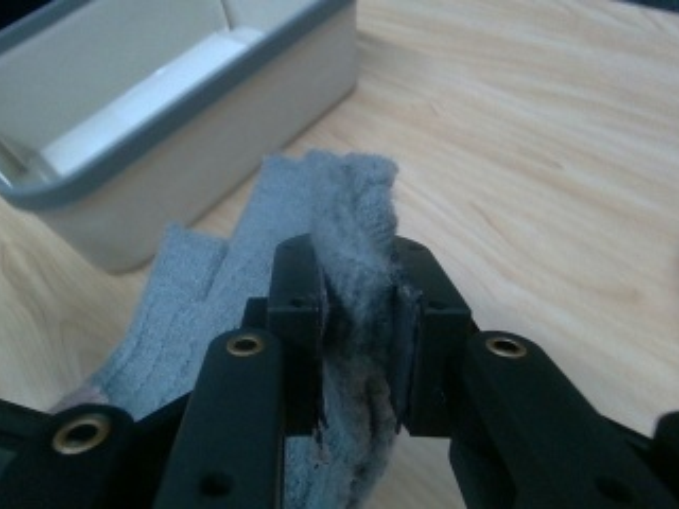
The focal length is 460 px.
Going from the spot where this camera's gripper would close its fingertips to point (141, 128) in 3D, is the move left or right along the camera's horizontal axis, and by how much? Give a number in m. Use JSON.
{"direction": "left", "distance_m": 0.101}

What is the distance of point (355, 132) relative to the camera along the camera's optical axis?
338mm

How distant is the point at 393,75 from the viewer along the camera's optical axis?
37.2 centimetres

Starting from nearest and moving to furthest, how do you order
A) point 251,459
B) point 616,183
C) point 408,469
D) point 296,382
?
point 251,459 → point 296,382 → point 408,469 → point 616,183

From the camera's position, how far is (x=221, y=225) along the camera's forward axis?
0.300 m

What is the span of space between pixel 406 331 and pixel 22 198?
0.709ft

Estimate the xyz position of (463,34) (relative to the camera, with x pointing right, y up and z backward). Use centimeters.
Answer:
(10.3, 18.3, -39.2)

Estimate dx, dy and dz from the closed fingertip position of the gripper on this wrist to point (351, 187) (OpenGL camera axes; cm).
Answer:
(0.3, 2.2, 0.4)

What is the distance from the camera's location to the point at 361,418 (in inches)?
3.49

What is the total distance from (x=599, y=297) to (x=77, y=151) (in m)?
0.379

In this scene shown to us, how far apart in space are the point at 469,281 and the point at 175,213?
0.179 m

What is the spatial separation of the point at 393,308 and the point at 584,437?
0.042 meters

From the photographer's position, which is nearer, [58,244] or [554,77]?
[58,244]

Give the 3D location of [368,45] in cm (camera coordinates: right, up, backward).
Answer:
(2.4, 18.0, -39.9)

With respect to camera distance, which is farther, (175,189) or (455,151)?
(455,151)

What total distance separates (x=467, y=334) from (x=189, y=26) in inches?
17.18

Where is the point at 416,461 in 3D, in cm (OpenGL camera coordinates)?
(3.4, -9.3, -20.9)

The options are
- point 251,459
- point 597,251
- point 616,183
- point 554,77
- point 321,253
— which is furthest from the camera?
point 554,77

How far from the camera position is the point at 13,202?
21.6cm

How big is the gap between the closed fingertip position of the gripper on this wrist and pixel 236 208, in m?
0.211

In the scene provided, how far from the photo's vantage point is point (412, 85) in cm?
36.1

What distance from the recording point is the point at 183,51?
16.59 inches

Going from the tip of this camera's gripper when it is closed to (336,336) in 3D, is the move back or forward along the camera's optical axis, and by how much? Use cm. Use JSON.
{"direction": "back", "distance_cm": 2.2}

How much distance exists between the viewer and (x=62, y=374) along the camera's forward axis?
25.0cm

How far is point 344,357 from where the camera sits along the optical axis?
9.0 cm

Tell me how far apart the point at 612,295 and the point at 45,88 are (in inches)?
16.25
